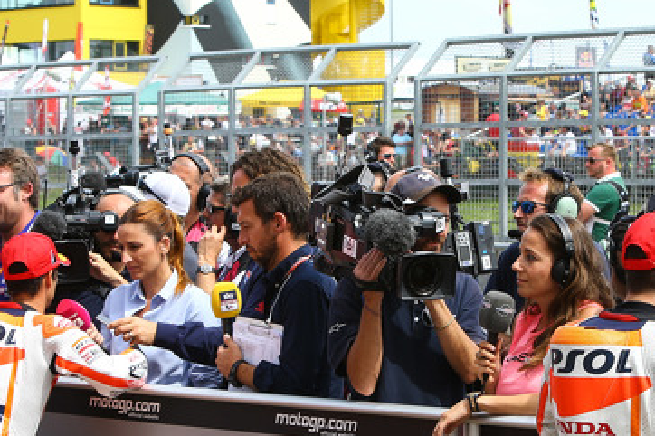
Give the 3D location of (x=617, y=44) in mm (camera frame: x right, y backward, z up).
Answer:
(2617, -13428, 1565)

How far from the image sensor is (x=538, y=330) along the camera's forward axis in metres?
4.99

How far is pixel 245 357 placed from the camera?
18.5ft

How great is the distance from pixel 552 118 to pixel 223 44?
5563 cm

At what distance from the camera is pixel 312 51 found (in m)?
15.8

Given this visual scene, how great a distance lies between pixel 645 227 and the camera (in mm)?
3963

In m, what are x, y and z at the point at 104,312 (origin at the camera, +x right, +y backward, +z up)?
(-0.96, -6.44, -0.40)

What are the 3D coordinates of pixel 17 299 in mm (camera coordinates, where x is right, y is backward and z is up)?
(-1119, -5412, -293)

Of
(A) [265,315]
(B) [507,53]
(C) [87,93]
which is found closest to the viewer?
(A) [265,315]

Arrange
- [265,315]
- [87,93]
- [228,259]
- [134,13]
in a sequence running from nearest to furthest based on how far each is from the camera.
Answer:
[265,315]
[228,259]
[87,93]
[134,13]

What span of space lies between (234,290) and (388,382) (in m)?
0.68

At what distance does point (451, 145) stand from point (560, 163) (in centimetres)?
112

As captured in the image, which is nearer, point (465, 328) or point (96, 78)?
point (465, 328)

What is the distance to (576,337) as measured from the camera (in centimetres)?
392

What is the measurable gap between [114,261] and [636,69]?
279 inches

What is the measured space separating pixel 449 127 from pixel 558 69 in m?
1.23

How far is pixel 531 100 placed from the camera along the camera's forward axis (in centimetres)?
1383

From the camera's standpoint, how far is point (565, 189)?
375 inches

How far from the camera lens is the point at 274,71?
623 inches

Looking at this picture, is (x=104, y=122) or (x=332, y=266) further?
(x=104, y=122)

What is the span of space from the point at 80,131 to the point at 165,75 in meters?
1.14

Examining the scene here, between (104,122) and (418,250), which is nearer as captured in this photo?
(418,250)

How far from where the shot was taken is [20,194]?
24.5 feet
